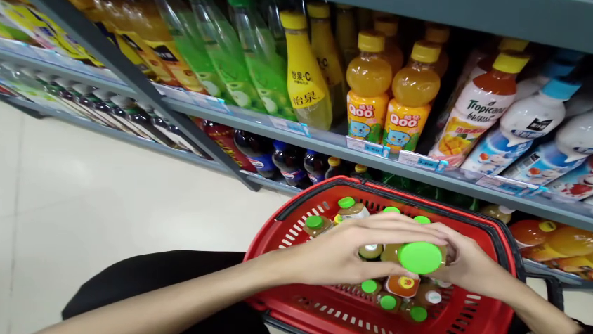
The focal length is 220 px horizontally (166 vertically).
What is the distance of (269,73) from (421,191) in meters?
0.414

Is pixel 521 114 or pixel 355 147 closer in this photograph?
pixel 521 114

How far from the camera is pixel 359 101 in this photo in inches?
12.75

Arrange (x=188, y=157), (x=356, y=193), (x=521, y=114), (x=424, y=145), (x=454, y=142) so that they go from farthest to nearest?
(x=188, y=157)
(x=356, y=193)
(x=424, y=145)
(x=454, y=142)
(x=521, y=114)

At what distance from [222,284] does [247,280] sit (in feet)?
0.075

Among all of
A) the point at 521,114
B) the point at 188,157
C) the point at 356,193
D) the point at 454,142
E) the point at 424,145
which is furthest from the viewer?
the point at 188,157

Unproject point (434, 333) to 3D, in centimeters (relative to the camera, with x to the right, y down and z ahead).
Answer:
(26.6, 45.8, 34.5)

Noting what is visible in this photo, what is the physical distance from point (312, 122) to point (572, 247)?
0.687 m

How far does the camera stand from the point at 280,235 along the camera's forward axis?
49.0 centimetres

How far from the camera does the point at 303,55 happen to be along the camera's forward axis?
1.131 ft

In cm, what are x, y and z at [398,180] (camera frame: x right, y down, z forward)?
(23.8, 3.8, 50.2)

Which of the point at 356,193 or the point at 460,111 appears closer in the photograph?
the point at 460,111

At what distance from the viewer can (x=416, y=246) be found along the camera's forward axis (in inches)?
6.76

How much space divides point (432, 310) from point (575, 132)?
1.951 ft

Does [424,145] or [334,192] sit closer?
[424,145]

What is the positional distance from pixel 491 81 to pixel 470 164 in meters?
0.154

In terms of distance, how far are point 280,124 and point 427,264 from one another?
0.389 m

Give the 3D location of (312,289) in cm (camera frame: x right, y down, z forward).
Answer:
(3.0, 40.7, 54.0)

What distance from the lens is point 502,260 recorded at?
0.967ft

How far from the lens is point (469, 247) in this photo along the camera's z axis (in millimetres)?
203

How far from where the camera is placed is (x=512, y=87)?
0.659ft

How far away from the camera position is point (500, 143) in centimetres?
23.2

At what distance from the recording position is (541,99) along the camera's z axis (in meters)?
0.184
